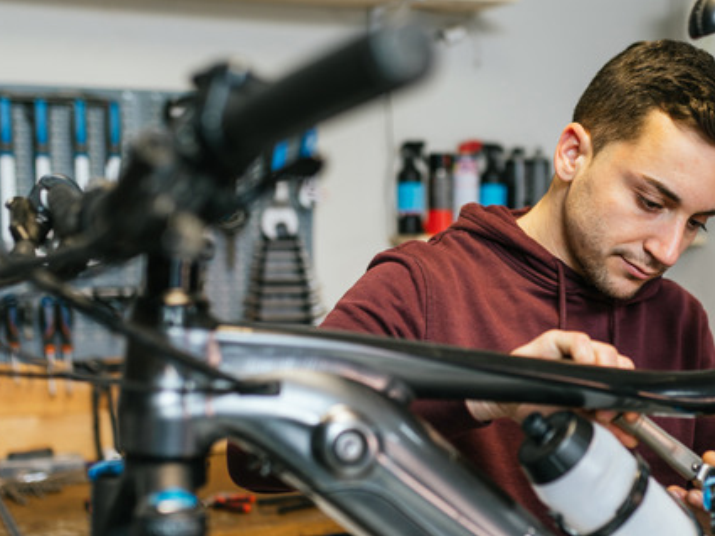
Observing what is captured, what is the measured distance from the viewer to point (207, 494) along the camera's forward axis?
2577mm

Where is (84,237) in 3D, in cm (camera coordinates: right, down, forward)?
(-16, -2, 66)

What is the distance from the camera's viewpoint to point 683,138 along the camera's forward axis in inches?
47.2

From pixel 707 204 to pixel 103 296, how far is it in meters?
1.79

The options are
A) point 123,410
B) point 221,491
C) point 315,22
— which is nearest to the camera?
point 123,410

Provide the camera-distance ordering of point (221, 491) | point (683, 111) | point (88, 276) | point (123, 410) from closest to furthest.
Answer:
point (123, 410), point (88, 276), point (683, 111), point (221, 491)

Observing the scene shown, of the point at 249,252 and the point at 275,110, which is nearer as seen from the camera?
the point at 275,110

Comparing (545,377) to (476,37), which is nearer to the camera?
(545,377)

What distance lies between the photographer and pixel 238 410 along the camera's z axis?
0.64 meters

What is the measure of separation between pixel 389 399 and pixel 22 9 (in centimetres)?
245

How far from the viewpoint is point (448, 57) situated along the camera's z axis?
322 centimetres

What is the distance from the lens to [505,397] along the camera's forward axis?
0.74m

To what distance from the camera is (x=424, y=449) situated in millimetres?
683

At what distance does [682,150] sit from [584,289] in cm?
25

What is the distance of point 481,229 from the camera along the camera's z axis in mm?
1414

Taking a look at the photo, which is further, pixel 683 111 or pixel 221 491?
pixel 221 491

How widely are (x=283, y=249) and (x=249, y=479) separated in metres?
1.91

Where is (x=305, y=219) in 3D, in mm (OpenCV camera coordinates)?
(-145, -138, 3058)

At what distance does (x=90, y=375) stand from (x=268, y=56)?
8.08 ft

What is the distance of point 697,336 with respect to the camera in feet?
4.68

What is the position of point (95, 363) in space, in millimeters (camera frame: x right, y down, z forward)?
(-206, 76, 867)

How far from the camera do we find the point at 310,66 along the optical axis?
1.58ft

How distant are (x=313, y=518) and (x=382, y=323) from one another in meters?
1.32
